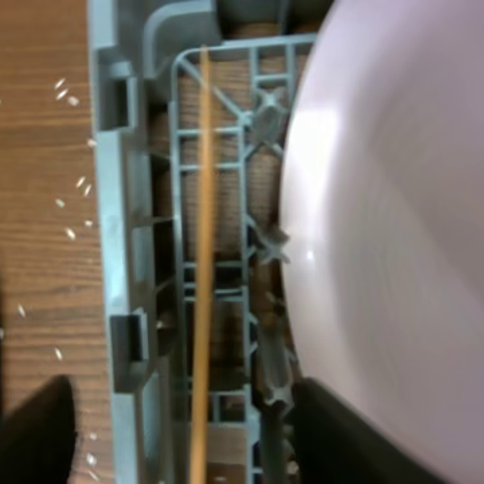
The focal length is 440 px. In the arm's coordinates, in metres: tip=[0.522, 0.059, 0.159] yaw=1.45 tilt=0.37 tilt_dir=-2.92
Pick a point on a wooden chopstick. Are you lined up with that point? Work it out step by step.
Wooden chopstick: at (203, 308)
Going straight down, the gripper lands at: (218, 283)
Gap right in the picture ≈ -0.007 m
Gap up in the picture ≈ -0.012 m
Picture right, in the arm's axes = (cos(yaw), sin(yaw)) = (cos(1.45), sin(1.45)) = (0.121, 0.993)
Picture up, in the arm's axes = (-sin(yaw), cos(yaw)) = (-0.993, 0.121)
Move = gap right * picture right + gap up * picture up = -0.007 * (0.121, 0.993) + (-0.012) * (-0.993, 0.121) = (0.011, -0.008) m
Target = tip + move = (0.522, 0.059) + (0.011, -0.008) = (0.533, 0.051) m
Length of the move = sqrt(0.011^2 + (-0.008)^2) = 0.014 m
Lined up (within 0.02 m)? 0.014 < 0.02, so yes
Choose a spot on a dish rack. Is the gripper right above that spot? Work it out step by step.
Dish rack: at (147, 34)
Going straight down, the gripper lands at: (218, 283)
Gap right in the picture ≈ -0.029 m
Gap up in the picture ≈ 0.115 m
Picture right, in the arm's axes = (cos(yaw), sin(yaw)) = (cos(1.45), sin(1.45)) = (0.121, 0.993)
Picture up, in the arm's axes = (-sin(yaw), cos(yaw)) = (-0.993, 0.121)
Move = gap right * picture right + gap up * picture up = -0.029 * (0.121, 0.993) + 0.115 * (-0.993, 0.121) = (-0.118, -0.015) m
Target = tip + move = (0.522, 0.059) + (-0.118, -0.015) = (0.404, 0.044) m
Length of the move = sqrt((-0.118)^2 + (-0.015)^2) = 0.119 m
Lined up (within 0.02 m)? 0.119 >= 0.02, so no
